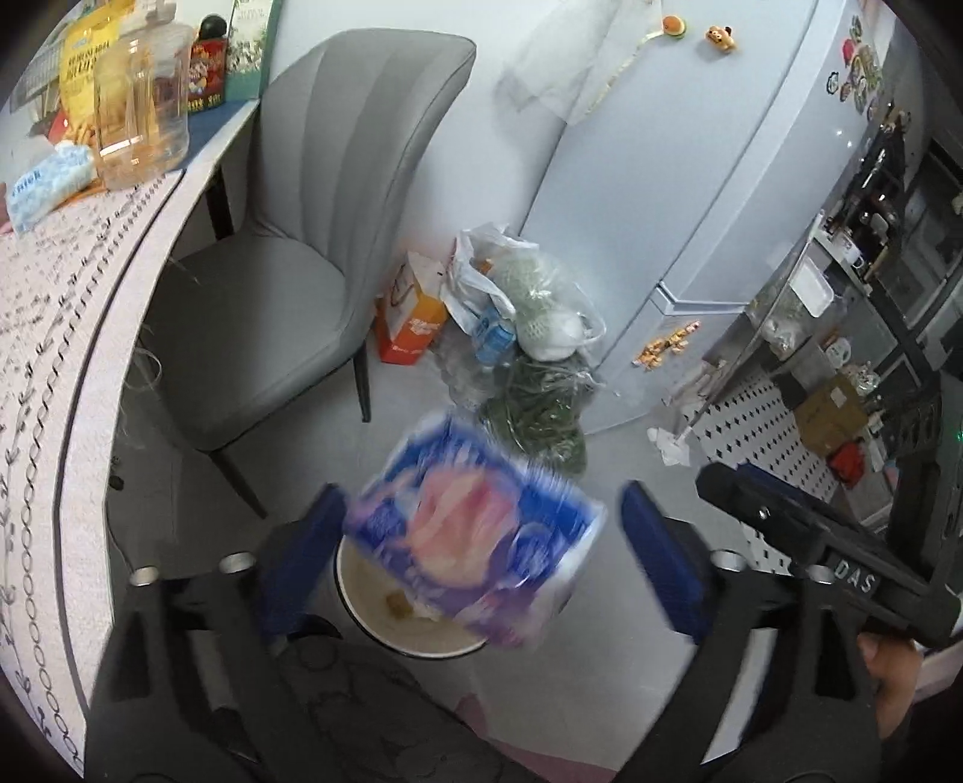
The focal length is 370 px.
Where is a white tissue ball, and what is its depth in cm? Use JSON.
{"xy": [553, 335], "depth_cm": 77.8}
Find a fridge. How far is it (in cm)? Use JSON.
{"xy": [677, 197], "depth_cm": 57.4}
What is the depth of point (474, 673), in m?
0.67
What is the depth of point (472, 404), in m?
1.02
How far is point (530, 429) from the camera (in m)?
0.86
